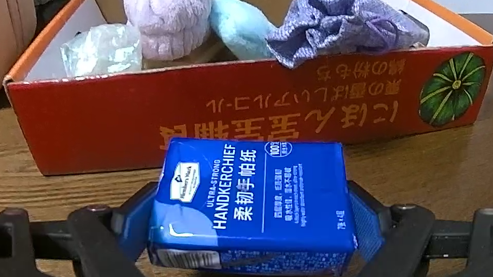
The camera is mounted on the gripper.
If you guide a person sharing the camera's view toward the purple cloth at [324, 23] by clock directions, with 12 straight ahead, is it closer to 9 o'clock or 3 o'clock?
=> 3 o'clock.
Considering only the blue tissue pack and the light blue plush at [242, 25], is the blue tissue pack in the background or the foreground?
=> The foreground.
